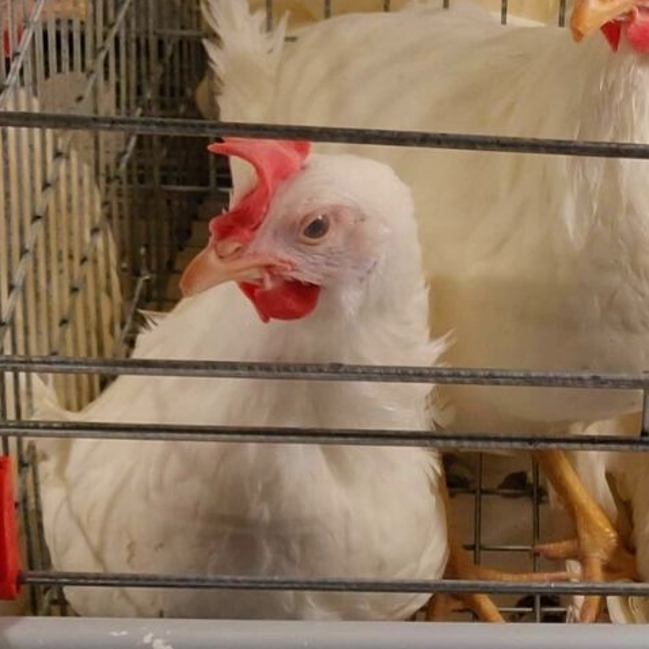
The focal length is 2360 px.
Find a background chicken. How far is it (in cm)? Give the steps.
Location: (554, 209)
Edges: (522, 27), (610, 553)
Apparent span = √((610 - 522)² + (553 - 27)²) = 533 px
Real span ≈ 25.4 cm
Distance = focal length · real span / apparent span = 2360 · 25.4 / 533 = 112.5 cm
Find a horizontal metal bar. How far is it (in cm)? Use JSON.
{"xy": [598, 147], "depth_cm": 93.1}
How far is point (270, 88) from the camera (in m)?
1.274
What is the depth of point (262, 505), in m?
1.049
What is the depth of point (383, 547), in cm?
107.1
